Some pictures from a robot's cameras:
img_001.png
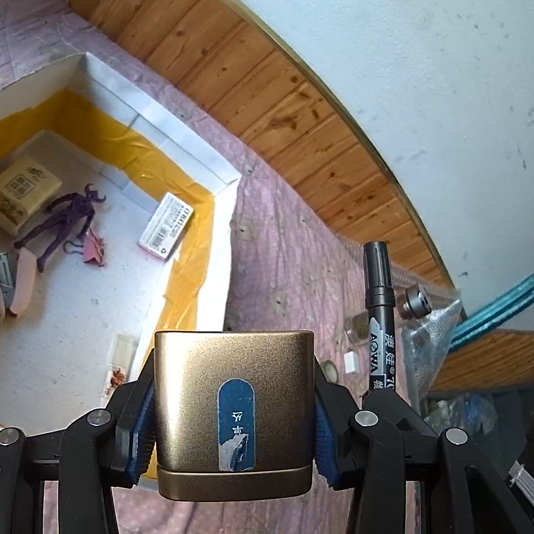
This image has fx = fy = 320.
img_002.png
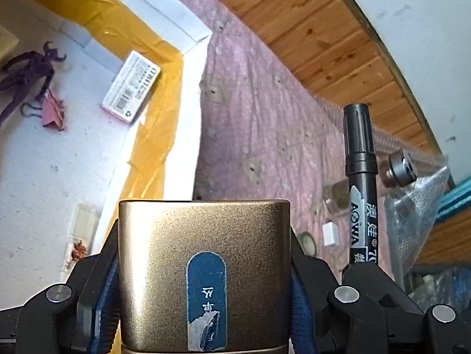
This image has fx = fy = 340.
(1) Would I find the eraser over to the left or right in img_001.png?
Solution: left
